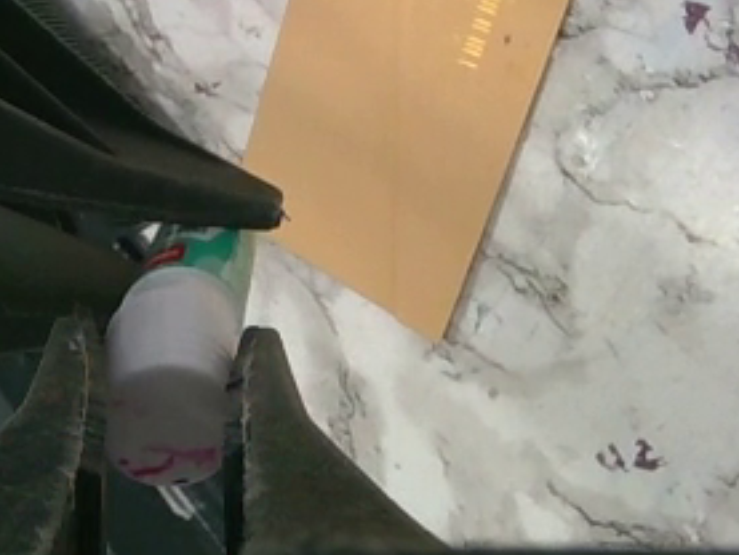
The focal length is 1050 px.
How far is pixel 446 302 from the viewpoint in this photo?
375 millimetres

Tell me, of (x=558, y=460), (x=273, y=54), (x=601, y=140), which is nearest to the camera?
(x=601, y=140)

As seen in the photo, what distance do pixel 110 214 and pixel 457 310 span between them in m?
0.22

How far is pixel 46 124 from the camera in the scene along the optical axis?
156mm

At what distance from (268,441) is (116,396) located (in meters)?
0.02

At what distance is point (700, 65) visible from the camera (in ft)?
1.04

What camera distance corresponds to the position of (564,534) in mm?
365

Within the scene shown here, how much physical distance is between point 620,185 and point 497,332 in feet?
0.22

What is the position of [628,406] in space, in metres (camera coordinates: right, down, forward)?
(0.080, 0.040, 0.346)

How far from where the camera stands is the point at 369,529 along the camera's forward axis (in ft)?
0.26

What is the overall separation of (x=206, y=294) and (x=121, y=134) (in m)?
0.05

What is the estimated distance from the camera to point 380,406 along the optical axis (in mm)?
402

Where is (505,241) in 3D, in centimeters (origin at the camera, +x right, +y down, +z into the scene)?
(4.5, -1.3, 36.2)

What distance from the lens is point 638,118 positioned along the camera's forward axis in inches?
13.00

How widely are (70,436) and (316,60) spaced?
1.024 feet

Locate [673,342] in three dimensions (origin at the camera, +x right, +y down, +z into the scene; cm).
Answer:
(9.2, 1.9, 33.4)

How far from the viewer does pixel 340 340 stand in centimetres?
40.9

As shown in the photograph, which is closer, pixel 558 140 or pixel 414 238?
pixel 558 140

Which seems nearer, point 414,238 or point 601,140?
point 601,140

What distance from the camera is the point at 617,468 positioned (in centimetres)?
35.1

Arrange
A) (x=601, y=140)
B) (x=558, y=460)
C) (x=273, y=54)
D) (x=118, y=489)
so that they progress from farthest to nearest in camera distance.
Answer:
(x=273, y=54), (x=558, y=460), (x=601, y=140), (x=118, y=489)

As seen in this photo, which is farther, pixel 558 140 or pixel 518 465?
pixel 518 465

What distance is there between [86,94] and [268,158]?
0.23 metres
